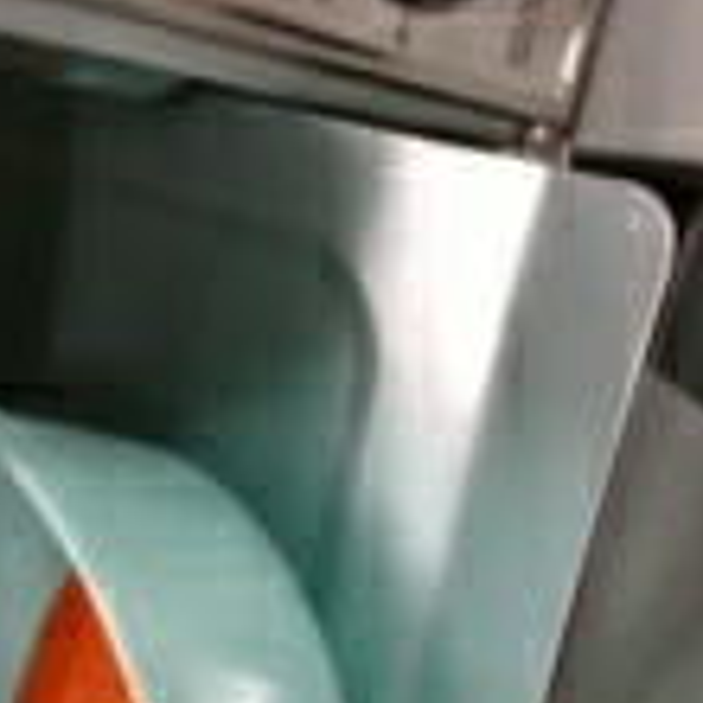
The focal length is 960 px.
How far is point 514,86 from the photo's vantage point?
0.187 m

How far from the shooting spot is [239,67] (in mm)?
159

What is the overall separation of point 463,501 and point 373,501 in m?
0.022

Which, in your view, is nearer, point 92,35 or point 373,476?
point 92,35

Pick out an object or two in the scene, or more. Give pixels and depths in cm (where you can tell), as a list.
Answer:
- teal bowl [169, 584]
- tray [488, 373]: 21.2 cm

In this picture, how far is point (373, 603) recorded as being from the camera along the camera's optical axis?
8.98 inches

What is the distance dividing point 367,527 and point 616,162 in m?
0.100

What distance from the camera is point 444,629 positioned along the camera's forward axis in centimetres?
22.1

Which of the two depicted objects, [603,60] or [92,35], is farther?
[603,60]

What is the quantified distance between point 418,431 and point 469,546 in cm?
2.9

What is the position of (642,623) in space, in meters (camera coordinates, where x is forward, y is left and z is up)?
(0.209, -0.064, -0.059)

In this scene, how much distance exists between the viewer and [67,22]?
0.452 feet

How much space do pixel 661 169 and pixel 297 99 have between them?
0.262 ft

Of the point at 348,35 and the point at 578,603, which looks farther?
the point at 578,603

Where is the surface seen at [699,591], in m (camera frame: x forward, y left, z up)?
(0.201, -0.073, -0.050)

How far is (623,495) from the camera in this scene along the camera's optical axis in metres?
0.210

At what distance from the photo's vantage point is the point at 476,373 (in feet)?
0.700

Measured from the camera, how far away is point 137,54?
14.9 cm
